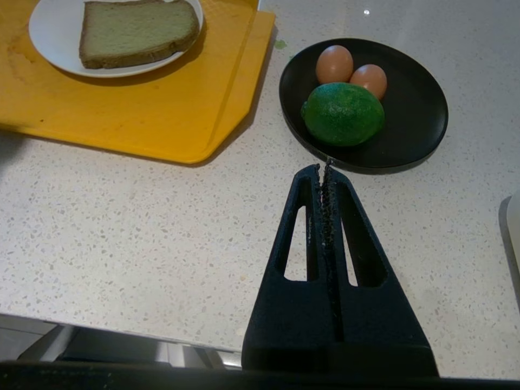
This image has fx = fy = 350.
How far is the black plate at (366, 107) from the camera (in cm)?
40.5
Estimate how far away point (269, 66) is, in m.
0.445
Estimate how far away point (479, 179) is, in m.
0.395
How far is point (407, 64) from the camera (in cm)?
44.7
